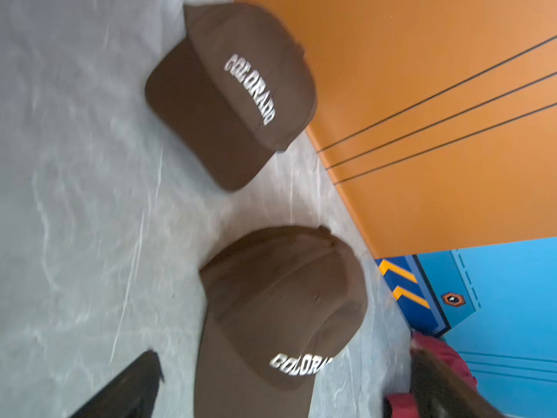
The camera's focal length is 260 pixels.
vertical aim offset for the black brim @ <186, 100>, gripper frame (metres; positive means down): -0.066
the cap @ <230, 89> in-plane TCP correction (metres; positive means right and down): -0.065, -0.075
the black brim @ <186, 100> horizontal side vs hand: left
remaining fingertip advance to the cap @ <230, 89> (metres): 0.262
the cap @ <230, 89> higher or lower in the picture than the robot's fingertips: higher
